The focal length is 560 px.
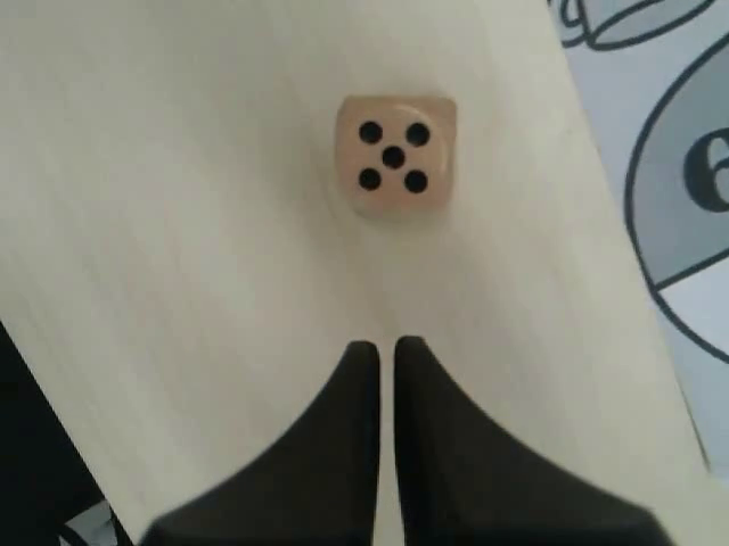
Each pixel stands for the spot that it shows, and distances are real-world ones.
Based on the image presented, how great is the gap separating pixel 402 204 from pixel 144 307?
0.334 ft

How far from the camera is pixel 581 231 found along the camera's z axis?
0.163 meters

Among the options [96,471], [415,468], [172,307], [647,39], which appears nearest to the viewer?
[415,468]

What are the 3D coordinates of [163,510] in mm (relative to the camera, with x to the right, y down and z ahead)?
(-74, 96, 209)

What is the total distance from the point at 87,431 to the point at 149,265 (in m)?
0.070

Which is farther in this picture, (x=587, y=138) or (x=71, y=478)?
(x=71, y=478)

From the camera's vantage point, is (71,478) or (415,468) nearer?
(415,468)

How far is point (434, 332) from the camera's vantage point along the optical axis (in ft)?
0.580

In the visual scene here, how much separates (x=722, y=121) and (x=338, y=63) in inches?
4.14

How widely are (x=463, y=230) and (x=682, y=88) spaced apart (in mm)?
69

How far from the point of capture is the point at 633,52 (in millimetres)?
151

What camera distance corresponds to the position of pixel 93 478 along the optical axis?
0.215 m

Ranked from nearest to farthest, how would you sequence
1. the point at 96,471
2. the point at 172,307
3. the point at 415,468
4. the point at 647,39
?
the point at 415,468 < the point at 647,39 < the point at 172,307 < the point at 96,471

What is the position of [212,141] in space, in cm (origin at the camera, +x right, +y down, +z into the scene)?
(-4.6, -3.3, 17.2)

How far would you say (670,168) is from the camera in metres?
0.156

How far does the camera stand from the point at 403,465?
3.98 inches

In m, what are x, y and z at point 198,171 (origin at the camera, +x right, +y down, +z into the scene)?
(-0.051, -0.025, 0.175)

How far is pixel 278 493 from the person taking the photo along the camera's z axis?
0.203ft

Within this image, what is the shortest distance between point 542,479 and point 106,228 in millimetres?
162

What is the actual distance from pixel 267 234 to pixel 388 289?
0.042m

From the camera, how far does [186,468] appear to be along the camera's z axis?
203 mm

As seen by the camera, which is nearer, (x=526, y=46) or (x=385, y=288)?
(x=526, y=46)

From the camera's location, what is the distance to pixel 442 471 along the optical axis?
0.067 meters
